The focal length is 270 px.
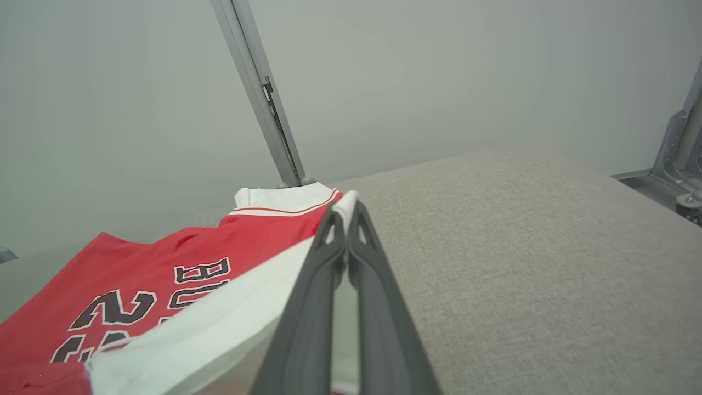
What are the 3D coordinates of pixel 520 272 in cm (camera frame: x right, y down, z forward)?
(13.5, 6.2, 20.7)

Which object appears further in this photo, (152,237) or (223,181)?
(223,181)

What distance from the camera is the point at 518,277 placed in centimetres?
20.4

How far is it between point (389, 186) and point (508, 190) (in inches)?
5.52

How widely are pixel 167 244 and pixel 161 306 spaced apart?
0.329 feet

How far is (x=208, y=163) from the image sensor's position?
2.187ft

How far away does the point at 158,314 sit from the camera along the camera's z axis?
237mm

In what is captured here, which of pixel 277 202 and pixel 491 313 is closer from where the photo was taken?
pixel 491 313

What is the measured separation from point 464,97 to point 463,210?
0.436 m

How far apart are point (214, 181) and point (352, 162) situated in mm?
361

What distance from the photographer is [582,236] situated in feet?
0.736

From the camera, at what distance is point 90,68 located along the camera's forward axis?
1.795 feet

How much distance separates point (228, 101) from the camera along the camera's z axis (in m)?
0.598

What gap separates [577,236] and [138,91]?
2.613 ft

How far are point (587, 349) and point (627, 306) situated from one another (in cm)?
4.8

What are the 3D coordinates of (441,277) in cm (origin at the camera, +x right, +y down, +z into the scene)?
(7.5, 6.7, 21.6)

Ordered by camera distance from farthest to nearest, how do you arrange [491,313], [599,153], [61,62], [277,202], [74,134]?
[599,153], [74,134], [61,62], [277,202], [491,313]

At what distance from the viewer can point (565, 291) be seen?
0.613 ft

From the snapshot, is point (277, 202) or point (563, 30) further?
point (563, 30)

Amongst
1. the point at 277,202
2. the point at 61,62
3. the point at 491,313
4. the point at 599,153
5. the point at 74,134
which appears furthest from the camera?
the point at 599,153

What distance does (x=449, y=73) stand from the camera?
59.1cm

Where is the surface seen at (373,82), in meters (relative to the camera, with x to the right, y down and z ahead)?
(0.054, -0.251, 0.599)

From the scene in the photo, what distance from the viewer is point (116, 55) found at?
0.539 meters
